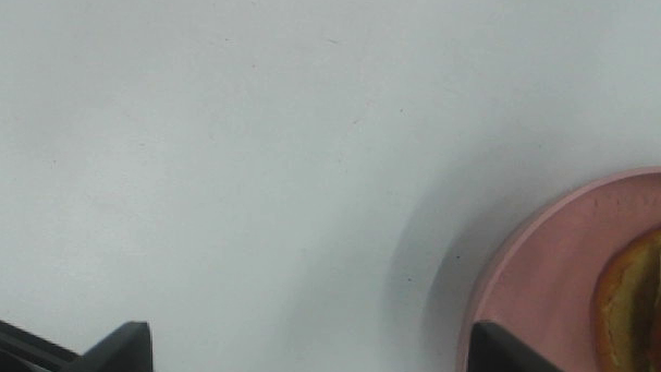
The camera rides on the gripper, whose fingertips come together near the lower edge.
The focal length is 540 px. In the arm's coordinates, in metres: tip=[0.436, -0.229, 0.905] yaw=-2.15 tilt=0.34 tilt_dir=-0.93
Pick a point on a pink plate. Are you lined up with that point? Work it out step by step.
Pink plate: pixel (536, 285)
Where the gripper would land: (269, 267)
Error right in the picture ≈ 0.134 m
Error up in the picture ≈ -0.009 m
Picture right, in the arm's axes = (cos(yaw), sin(yaw)) = (cos(-2.15), sin(-2.15)) = (-0.547, -0.837)
Picture up, in the arm's axes = (-sin(yaw), cos(yaw)) = (0.837, -0.547)
Move = error right · picture right + error up · picture up = 0.134 · (-0.547, -0.837) + (-0.009) · (0.837, -0.547) = (-0.081, -0.107) m
Target = tip + move = (0.436, -0.229) + (-0.081, -0.107) = (0.355, -0.336) m
Length of the move = √((-0.081)² + (-0.107)²) = 0.134 m
Lined up (within 0.02 m)? 0.134 ≥ 0.02, so no
